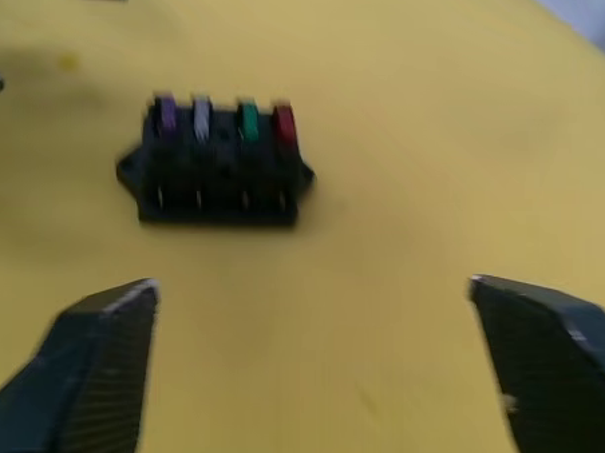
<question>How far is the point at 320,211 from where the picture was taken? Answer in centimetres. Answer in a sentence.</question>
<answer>From the viewpoint of this photo, the point at 320,211 is 22.5 cm away.</answer>
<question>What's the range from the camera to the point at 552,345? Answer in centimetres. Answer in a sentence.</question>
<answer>The z-distance from the camera to the point at 552,345 is 7.6 cm.</answer>
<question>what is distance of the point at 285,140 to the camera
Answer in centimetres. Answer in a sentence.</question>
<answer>The distance between the lens and the point at 285,140 is 19.9 cm.</answer>
